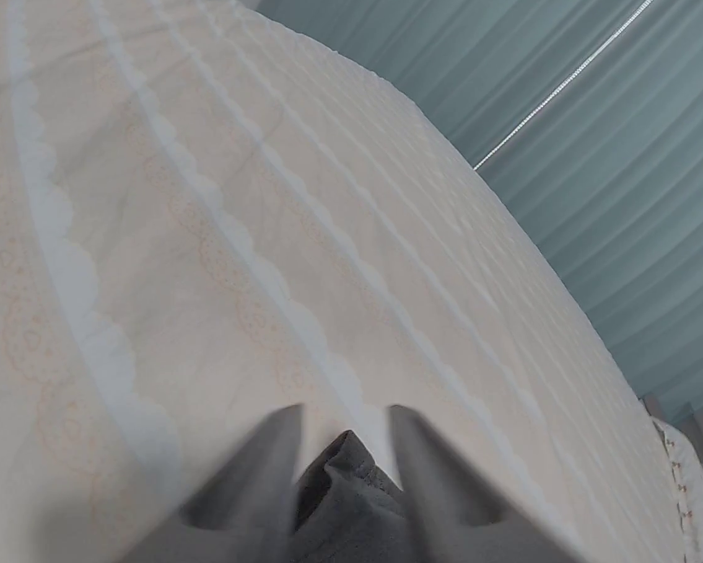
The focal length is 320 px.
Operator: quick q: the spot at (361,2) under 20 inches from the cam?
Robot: No
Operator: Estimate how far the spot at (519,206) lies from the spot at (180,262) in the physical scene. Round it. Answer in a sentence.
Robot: Measured point to point, the spot at (180,262) and the spot at (519,206) are 53 inches apart.
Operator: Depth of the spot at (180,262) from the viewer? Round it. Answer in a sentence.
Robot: The depth of the spot at (180,262) is 5 inches.
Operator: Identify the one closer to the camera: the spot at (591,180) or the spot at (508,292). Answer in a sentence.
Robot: Of the spot at (591,180) and the spot at (508,292), nearest the camera position is the spot at (508,292).
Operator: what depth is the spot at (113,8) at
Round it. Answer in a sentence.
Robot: Along the camera's viewing axis, the spot at (113,8) is 7 inches out.
